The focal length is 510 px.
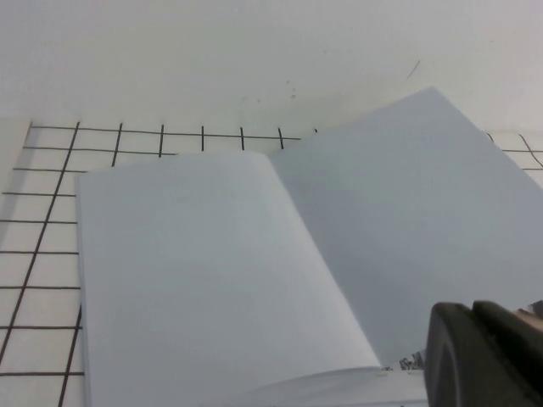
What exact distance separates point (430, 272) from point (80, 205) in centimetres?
34.9

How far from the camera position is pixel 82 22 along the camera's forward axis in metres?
0.540

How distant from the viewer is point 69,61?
0.571 m

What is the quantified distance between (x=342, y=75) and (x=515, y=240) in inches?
10.78

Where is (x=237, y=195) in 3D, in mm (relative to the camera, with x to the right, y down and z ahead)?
(-33, -16, 555)

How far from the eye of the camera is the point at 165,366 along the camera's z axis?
0.393 m

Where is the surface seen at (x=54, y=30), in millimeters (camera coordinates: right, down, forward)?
(-224, -189, 544)

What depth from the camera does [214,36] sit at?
1.858 feet

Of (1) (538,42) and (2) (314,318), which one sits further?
(1) (538,42)

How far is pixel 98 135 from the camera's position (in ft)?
2.020

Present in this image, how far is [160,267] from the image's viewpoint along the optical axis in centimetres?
46.7

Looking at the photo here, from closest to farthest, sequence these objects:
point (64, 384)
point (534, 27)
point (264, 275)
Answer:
point (64, 384) → point (264, 275) → point (534, 27)

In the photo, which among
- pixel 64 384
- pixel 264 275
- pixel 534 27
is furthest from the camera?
pixel 534 27

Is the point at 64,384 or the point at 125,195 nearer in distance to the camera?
the point at 64,384

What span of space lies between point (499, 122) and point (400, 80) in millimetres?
168

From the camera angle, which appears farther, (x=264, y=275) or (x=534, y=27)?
(x=534, y=27)

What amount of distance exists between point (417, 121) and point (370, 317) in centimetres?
27.6

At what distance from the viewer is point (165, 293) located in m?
0.445

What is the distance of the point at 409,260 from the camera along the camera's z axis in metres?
0.493

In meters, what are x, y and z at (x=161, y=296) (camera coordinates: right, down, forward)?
(-0.092, 0.074, 0.442)

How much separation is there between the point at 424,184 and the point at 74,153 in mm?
390

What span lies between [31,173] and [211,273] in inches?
9.29

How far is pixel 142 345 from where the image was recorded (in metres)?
0.404
